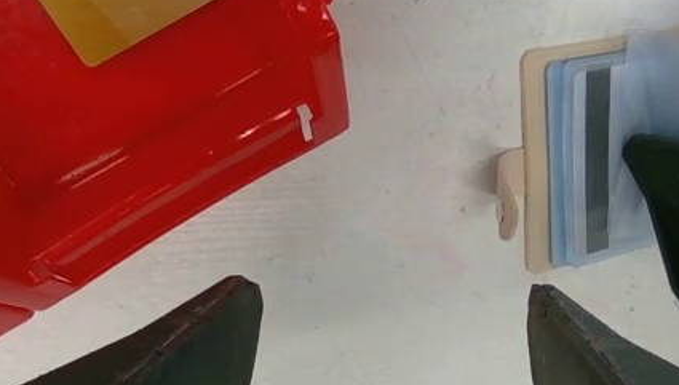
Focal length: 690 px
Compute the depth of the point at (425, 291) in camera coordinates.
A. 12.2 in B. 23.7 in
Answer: A.
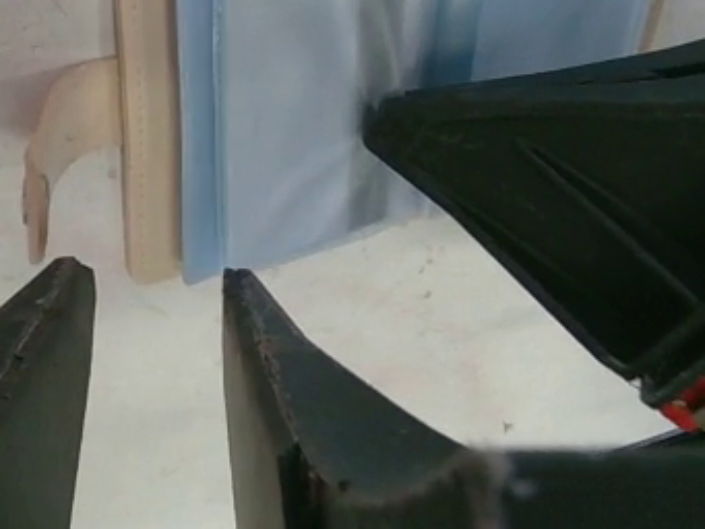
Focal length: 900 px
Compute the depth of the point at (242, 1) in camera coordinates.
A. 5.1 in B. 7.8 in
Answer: B.
